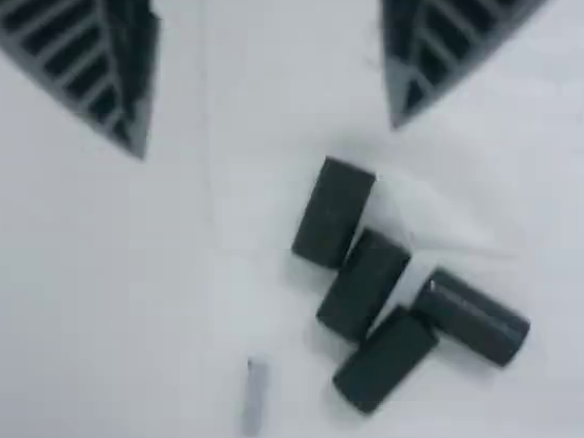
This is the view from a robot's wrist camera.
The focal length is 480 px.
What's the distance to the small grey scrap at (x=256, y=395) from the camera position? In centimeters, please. Depth: 31.3 cm.
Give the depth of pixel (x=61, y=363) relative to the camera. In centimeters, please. Estimated at 32.1 cm.
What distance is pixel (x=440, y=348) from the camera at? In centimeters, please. Its depth is about 30.7 cm.
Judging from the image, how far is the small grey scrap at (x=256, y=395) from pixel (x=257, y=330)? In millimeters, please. Looks like 41 mm.
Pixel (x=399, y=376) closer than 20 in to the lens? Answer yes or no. yes
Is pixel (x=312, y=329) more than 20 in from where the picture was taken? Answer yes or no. no
